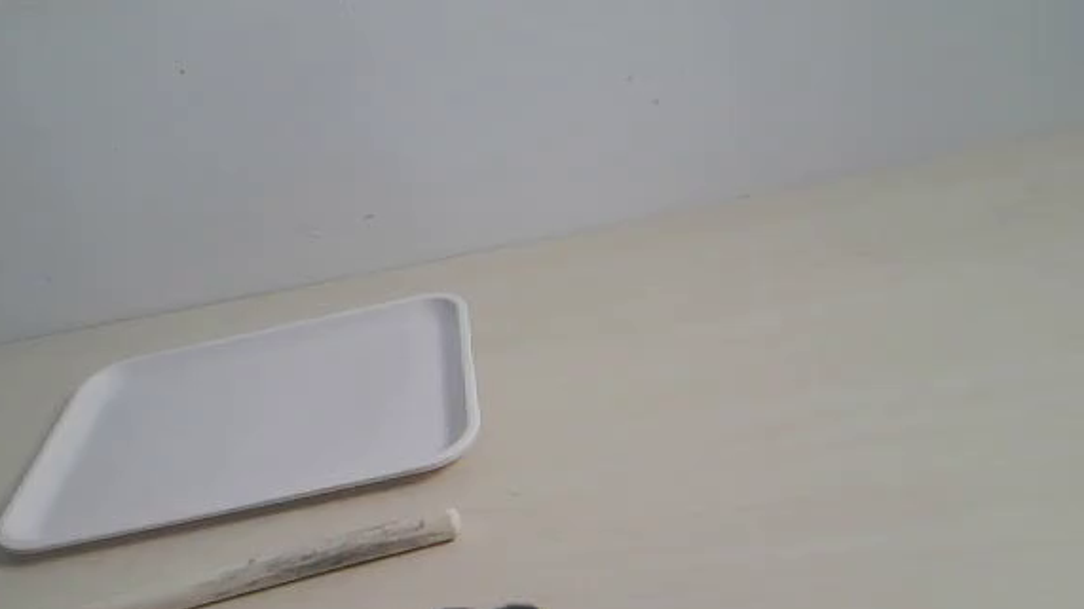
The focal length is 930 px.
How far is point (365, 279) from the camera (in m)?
0.681
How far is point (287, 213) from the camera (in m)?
0.663
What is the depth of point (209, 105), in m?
0.618
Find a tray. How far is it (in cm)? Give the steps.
Pixel: (251, 420)
Edges: (30, 468), (473, 373)
Size in pixels = √((473 − 30)² + (468 − 373)²) = 453 px
Real size ≈ 26.0 cm
Depth = focal length × real size ÷ size in pixels = 930 × 26.0 ÷ 453 = 53.4 cm
